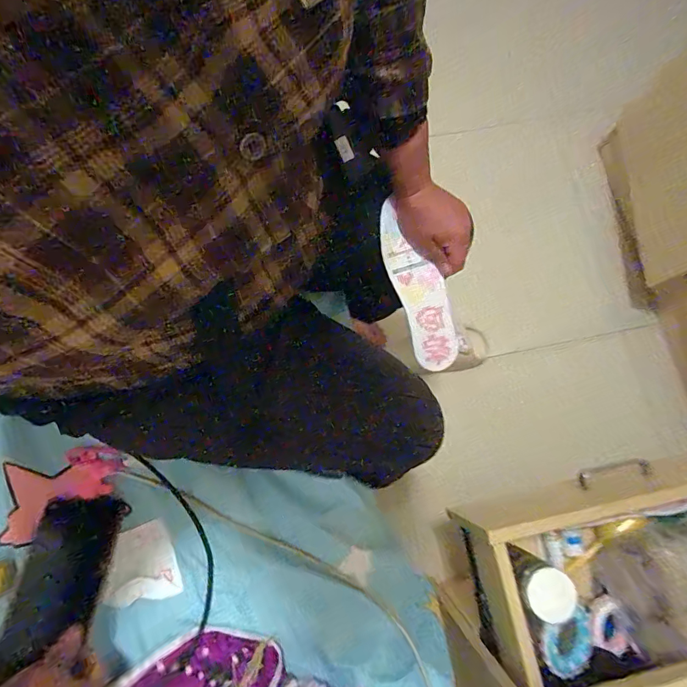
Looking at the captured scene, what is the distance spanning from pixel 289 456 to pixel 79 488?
231mm

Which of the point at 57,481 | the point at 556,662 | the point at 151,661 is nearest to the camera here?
the point at 151,661

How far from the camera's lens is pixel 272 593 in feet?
1.451

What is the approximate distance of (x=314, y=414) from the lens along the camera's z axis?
0.465 meters

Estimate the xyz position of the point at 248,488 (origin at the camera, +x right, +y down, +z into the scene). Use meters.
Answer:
(-0.101, 0.155, 0.467)

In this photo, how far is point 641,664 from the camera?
554 mm

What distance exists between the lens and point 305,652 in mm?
426

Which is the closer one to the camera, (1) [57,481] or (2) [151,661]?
(2) [151,661]

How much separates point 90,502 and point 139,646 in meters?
0.152

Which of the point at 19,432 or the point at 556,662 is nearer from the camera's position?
the point at 19,432

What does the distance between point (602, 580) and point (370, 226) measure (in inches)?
22.49

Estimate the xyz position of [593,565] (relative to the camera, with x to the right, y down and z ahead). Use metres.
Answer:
(0.349, 0.309, 0.614)

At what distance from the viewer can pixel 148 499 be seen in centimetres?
47.5

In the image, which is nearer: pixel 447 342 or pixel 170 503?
pixel 170 503

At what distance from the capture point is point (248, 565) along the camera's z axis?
0.451 metres

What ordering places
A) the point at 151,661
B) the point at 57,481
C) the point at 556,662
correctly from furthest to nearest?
the point at 556,662
the point at 57,481
the point at 151,661

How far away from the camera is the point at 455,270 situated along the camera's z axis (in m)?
0.501

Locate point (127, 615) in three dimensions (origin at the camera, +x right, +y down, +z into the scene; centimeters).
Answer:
(-22.0, 27.8, 44.9)

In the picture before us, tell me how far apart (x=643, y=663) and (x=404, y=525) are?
339mm

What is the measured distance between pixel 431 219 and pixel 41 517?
518 mm

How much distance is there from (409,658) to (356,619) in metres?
0.079

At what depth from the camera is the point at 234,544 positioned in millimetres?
455

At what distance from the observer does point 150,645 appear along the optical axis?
44.0 cm
